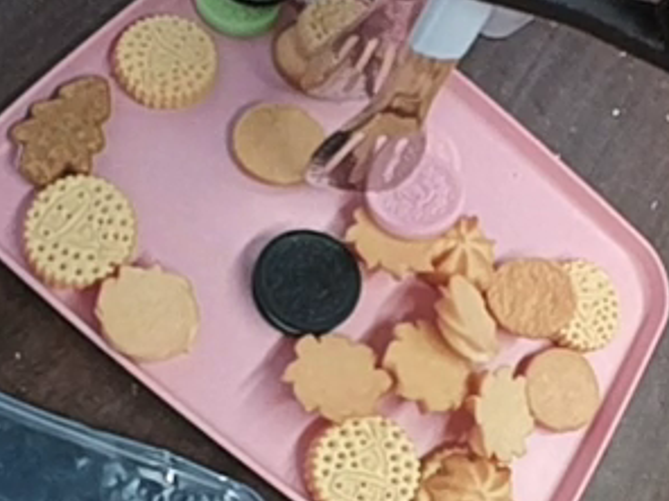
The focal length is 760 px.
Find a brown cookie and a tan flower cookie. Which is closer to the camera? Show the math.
Brown cookie: at (530, 294), depth ~ 35.7 cm
Tan flower cookie: at (335, 378), depth ~ 30.6 cm
Depths: 30.6 < 35.7
Answer: tan flower cookie
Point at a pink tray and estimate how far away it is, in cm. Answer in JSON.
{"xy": [209, 220], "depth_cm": 31.9}
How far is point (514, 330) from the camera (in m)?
0.352
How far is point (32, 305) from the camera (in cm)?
28.4
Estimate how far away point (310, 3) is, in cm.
36.8
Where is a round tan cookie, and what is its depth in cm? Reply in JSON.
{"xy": [163, 57], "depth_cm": 32.2}
